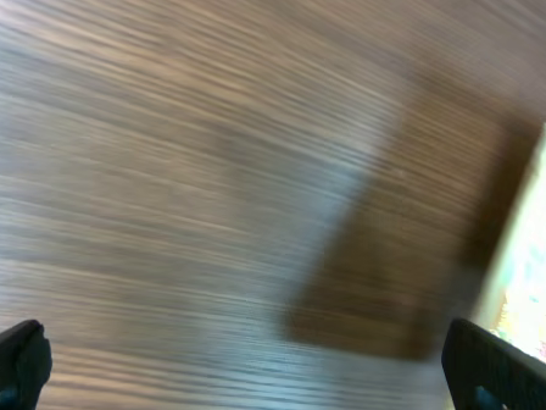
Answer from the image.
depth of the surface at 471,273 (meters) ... 0.262
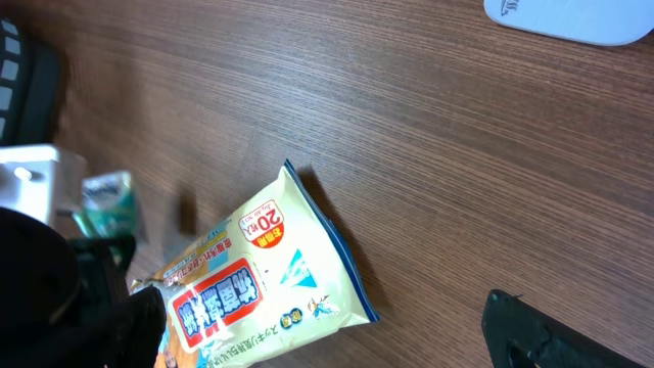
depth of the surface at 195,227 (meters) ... 0.324
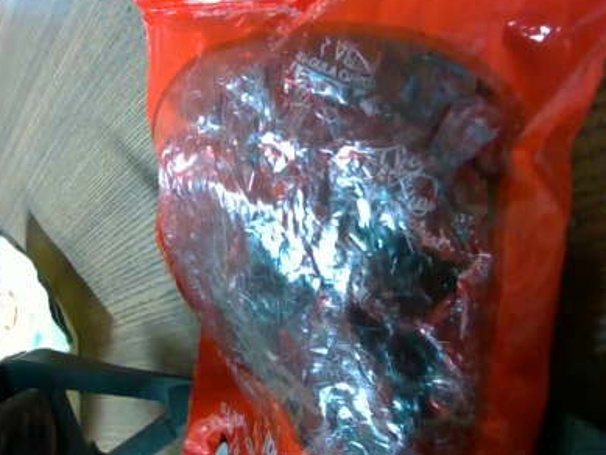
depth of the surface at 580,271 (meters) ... 0.088
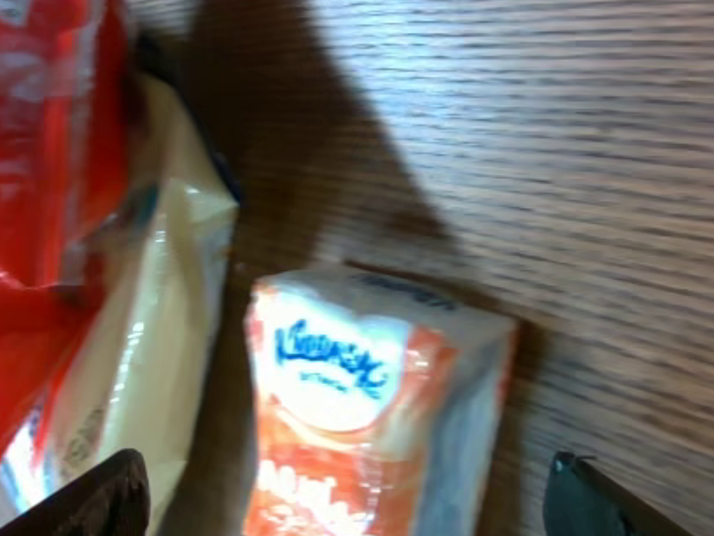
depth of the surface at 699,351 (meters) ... 0.098
